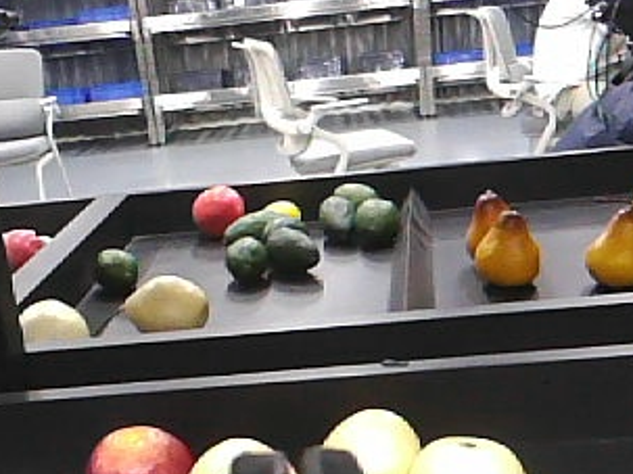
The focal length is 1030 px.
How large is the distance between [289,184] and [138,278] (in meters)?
0.337

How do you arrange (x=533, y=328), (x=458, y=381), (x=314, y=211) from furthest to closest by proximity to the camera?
1. (x=314, y=211)
2. (x=533, y=328)
3. (x=458, y=381)

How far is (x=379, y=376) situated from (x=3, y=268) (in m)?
0.344

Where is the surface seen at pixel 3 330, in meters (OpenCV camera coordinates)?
(-0.272, 0.082, 0.889)

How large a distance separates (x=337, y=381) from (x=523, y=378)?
144 millimetres

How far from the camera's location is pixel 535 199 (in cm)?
159.0

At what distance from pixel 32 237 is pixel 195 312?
0.435 meters

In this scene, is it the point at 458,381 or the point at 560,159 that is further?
the point at 560,159

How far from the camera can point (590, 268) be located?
1.168m

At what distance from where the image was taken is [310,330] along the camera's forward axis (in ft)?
2.995

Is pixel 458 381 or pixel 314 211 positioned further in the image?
pixel 314 211

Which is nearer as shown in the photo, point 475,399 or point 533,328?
point 475,399

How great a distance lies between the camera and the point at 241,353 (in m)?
0.919

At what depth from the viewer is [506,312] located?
906mm

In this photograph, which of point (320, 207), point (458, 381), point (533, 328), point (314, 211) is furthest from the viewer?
point (314, 211)

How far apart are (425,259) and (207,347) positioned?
44.6cm

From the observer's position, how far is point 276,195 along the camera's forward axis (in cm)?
161.5

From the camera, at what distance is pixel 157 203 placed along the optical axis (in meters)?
1.622

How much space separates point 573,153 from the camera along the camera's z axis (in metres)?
1.570

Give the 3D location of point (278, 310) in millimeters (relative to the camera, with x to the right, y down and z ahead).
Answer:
(-44, 86, 1196)

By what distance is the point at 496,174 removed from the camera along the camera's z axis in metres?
1.587

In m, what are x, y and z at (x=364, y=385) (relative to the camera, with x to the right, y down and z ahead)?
(0.038, 0.118, 0.812)

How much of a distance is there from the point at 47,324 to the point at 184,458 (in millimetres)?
338
